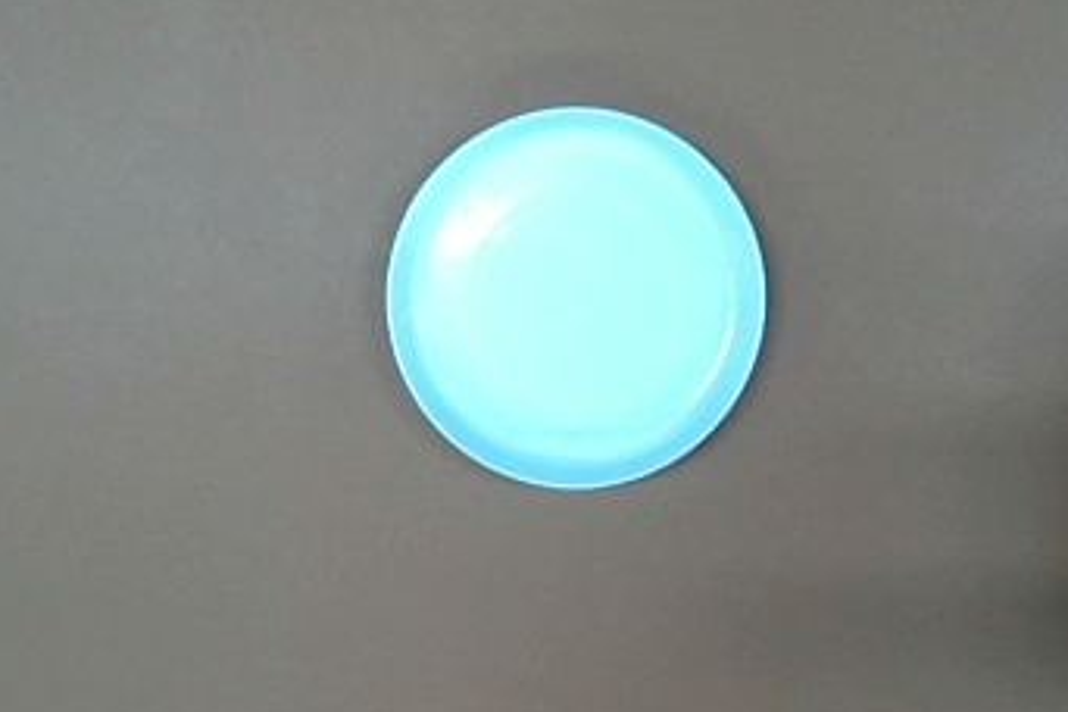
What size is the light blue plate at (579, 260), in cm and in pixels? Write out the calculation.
Physical size ≈ 18.5 cm
Opposite edges: (576, 110), (576, 488)
Apparent size = 488 - 110 = 378 px
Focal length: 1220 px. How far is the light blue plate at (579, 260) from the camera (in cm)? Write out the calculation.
Distance = focal length * physical size / apparent size = 1220 * 18.5 / 378 = 59.7 cm
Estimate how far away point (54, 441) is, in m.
0.633
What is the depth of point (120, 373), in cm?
62.7
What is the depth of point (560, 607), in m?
0.632
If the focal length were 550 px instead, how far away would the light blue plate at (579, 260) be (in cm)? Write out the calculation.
Distance = focal length * physical size / apparent size = 550 * 18.5 / 378 = 26.9 cm
